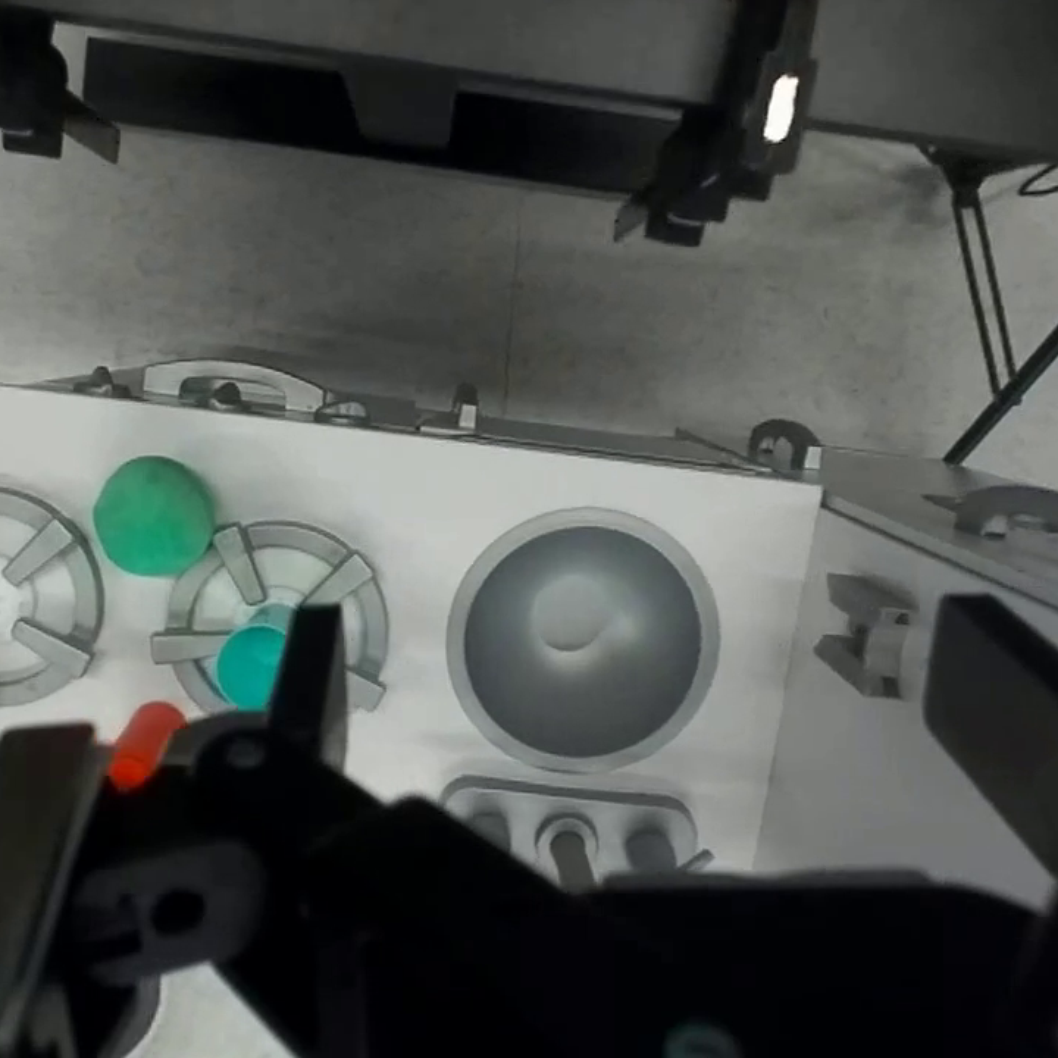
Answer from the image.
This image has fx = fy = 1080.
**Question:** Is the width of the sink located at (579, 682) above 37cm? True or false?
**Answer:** false

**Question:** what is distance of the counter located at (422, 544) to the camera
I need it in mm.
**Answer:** 641mm

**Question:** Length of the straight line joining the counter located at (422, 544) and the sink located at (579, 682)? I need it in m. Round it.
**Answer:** 0.13m

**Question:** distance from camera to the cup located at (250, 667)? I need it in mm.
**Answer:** 581mm

